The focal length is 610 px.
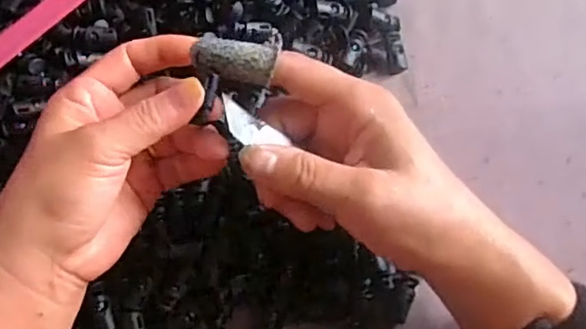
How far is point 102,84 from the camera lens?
0.30m

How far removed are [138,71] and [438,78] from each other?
0.681 ft

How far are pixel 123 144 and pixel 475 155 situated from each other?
235mm

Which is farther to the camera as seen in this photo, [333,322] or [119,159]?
[333,322]

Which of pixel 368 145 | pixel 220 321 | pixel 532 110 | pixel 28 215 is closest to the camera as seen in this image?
pixel 28 215

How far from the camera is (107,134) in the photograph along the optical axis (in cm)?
26.2

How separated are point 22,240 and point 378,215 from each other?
15.5cm

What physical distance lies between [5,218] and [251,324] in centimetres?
15.3

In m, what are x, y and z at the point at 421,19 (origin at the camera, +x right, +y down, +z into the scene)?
(0.087, -0.102, 0.427)

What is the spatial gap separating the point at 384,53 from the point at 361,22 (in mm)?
26

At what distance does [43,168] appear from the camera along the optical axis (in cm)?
25.7

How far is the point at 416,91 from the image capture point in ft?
1.36

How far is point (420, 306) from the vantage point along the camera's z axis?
0.37m

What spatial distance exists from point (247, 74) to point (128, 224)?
0.10 meters

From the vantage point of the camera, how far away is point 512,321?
29.7cm

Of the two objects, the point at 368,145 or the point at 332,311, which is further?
the point at 332,311

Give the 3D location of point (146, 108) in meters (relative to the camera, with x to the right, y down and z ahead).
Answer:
(-0.069, -0.026, 0.274)

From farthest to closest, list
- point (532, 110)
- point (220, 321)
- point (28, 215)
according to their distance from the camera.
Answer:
point (532, 110) → point (220, 321) → point (28, 215)

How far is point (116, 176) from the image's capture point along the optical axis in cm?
27.3

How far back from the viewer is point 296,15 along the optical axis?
1.239ft

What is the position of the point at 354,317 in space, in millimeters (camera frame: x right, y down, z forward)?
(31, 84, 361)

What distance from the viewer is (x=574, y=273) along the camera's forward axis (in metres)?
0.40
